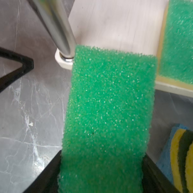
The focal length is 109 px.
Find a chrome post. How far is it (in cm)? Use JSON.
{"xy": [55, 25], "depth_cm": 10.5}
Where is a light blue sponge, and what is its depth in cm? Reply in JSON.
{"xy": [165, 160], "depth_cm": 16.0}
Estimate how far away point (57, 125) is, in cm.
19.6
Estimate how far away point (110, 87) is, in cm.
8.5
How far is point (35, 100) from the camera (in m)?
0.21
